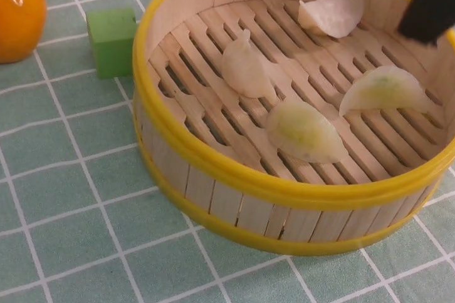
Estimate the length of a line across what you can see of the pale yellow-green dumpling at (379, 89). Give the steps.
Physical size: about 5.4 cm
Edges: (348, 91), (423, 88)
Size in pixels = sqrt((423 - 348)^2 + (91 - 88)^2) = 75 px
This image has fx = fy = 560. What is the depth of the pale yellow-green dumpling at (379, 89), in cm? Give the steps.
Distance from the camera = focal length * physical size / size in pixels = 560 * 5.4 / 75 = 40.3 cm
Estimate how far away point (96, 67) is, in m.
0.43
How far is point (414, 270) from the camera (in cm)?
36.1
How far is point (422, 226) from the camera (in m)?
0.38
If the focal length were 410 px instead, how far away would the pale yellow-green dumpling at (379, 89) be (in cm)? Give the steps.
Distance from the camera = focal length * physical size / size in pixels = 410 * 5.4 / 75 = 29.5 cm
